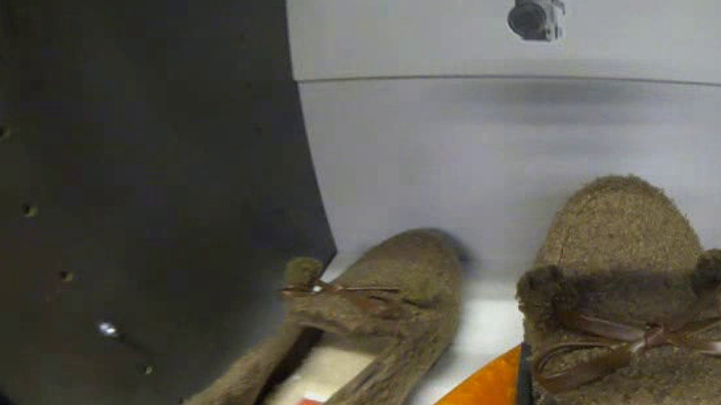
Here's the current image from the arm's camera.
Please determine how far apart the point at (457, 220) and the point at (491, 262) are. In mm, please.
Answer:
47 mm
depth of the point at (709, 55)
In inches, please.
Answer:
6.8 in
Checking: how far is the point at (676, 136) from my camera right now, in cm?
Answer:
20.5 cm
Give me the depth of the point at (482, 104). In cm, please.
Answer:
24.4 cm
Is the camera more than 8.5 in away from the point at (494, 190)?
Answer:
yep
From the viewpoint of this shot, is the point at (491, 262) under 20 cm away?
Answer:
nope
